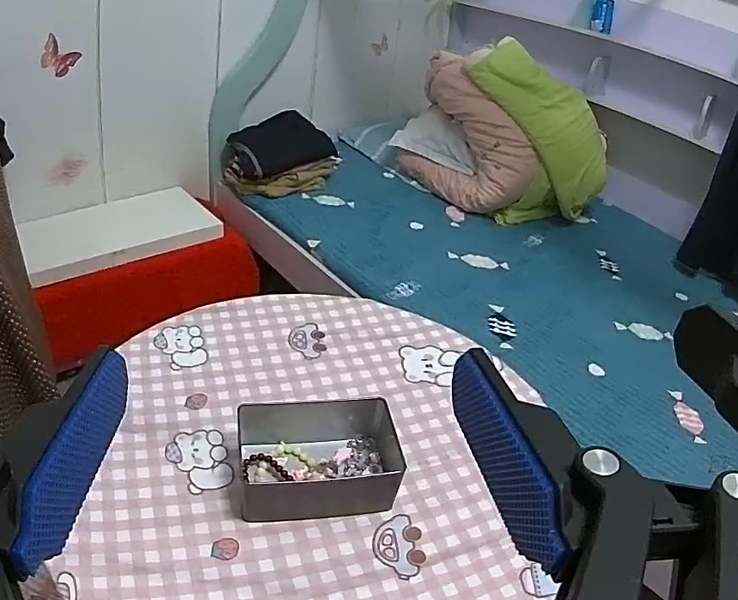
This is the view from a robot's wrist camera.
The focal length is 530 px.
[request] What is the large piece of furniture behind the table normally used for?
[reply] It is normally used for sleeping or resting on.
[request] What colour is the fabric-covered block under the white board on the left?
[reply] Red
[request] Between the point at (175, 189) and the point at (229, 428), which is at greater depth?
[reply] the point at (175, 189)
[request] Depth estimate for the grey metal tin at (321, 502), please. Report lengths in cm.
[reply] around 44.7 cm
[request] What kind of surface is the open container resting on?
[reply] It is resting on a round table covered with a pink and white checked cloth with cartoon animals.
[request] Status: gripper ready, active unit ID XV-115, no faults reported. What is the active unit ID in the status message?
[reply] The active unit ID is XV-115.
